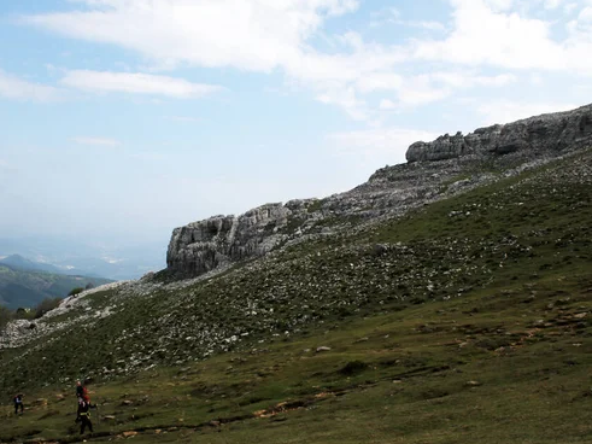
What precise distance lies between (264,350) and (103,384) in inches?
639

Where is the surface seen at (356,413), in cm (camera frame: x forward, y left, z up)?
(2585, -311, -986)

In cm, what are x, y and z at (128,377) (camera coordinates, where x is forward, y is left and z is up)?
(4837, 1623, -1501)

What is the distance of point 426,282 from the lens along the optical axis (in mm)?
53209

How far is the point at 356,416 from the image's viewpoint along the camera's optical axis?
25126 mm

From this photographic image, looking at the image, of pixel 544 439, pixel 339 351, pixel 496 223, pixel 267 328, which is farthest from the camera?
pixel 496 223

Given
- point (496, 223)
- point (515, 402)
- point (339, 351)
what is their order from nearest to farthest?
1. point (515, 402)
2. point (339, 351)
3. point (496, 223)

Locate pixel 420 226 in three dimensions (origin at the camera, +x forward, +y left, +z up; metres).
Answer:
(72.36, -17.91, -0.63)

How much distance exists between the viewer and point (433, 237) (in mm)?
65360

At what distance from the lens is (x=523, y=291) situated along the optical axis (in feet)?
143

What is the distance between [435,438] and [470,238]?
45049 mm

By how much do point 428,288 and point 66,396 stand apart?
3587 centimetres

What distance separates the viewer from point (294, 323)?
51.9 metres

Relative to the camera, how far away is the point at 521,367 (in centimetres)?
2720

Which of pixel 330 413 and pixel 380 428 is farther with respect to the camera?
pixel 330 413

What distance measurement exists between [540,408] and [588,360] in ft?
24.7

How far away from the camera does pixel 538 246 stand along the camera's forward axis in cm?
5372

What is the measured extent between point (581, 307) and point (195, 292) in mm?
52811

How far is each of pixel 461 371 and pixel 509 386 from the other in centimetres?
466

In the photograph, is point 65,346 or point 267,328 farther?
point 65,346

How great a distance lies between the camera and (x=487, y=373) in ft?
90.5

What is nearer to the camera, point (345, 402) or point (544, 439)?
point (544, 439)

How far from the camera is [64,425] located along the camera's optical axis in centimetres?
3309
